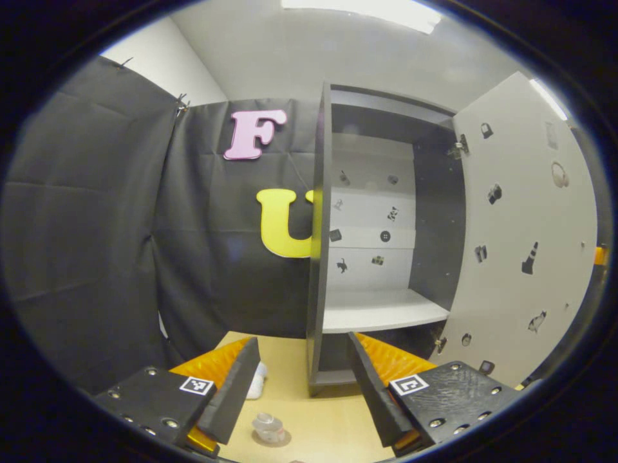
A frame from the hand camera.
**Which one is closer to the lens, the surface at <364, 168> or the surface at <318, 272>, in this image?**
surface at <318, 272>

**Which is nearer in depth, the surface at <279, 165> or the grey cabinet @ <318, 256>?**
grey cabinet @ <318, 256>

**Would the surface at <157, 344> be more than 400 millimetres from the camera in this shot? Return a boolean.**
true

**Please give distance of the grey cabinet @ <318, 256> from the surface at <252, 216>. (Unit: mm) Leave out the unit.**
508

**So how far is the surface at <279, 165> from the surface at <157, 344>? (Unit: mm) Leave out the unit.**
1152

**Compute the depth of the surface at <252, 216> in camera coordinates. (Unit: mm) Leave out the unit.**
839

**depth from camera for the surface at <189, 111>
(Unit: mm) Leave out the unit.**
824

**Quick sanity check: the surface at <361, 106> more than 580 millimetres out from the camera? Return a boolean.**
false

